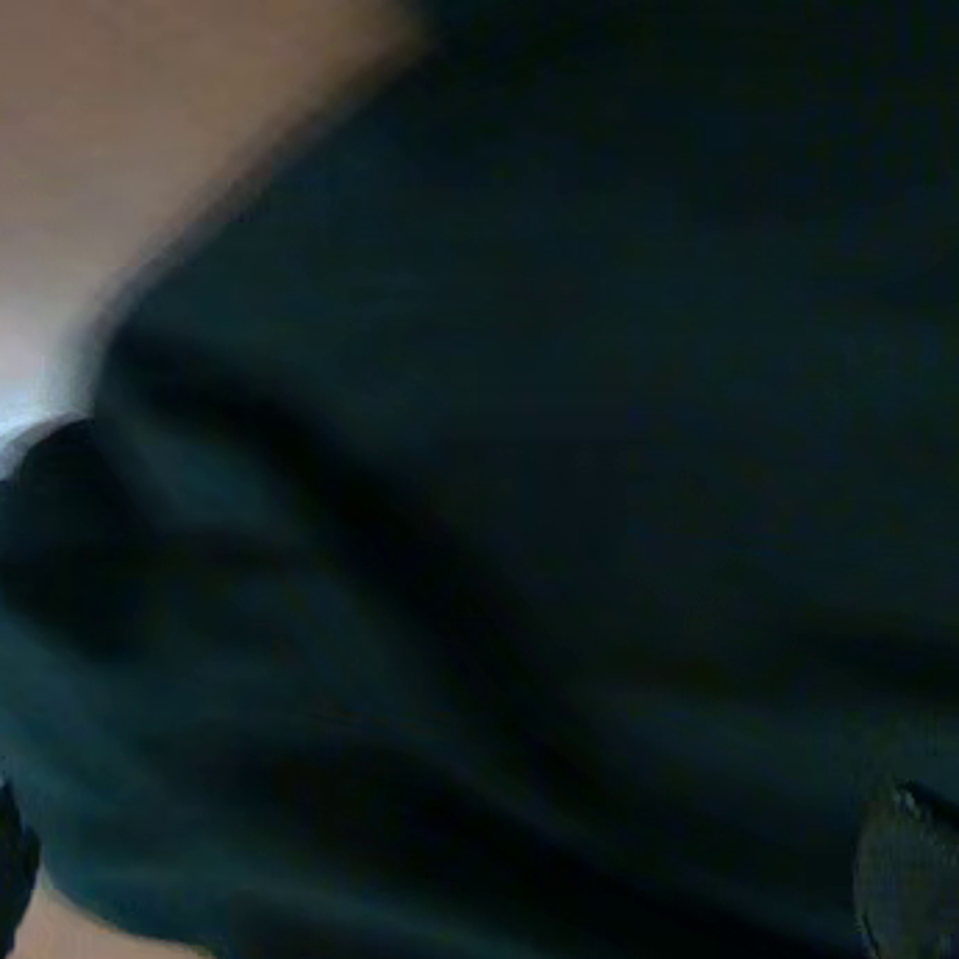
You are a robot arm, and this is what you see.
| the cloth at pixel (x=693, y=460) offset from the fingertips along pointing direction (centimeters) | 11.4 |
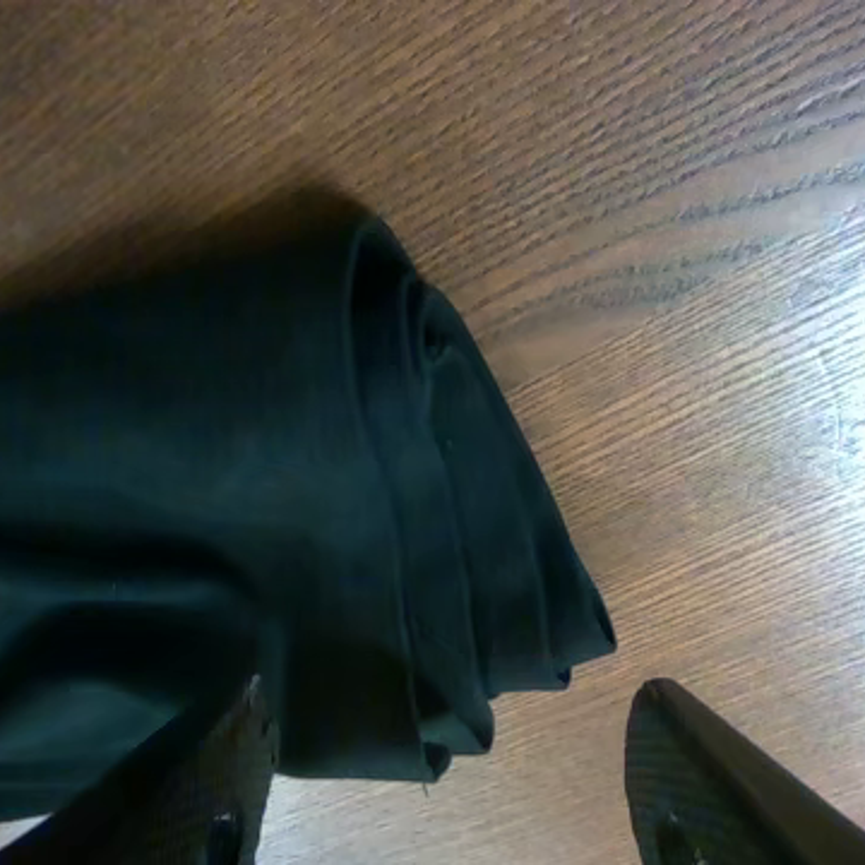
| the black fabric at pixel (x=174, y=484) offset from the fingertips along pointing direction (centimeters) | 8.3 |
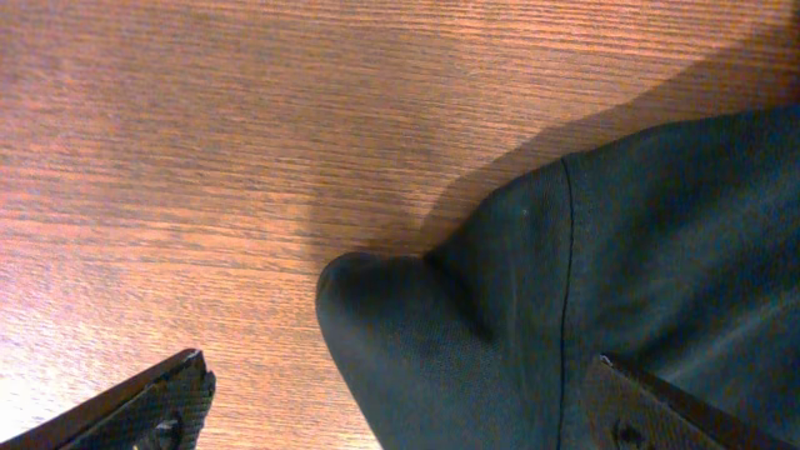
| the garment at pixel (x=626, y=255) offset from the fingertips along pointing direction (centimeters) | 7.4 |
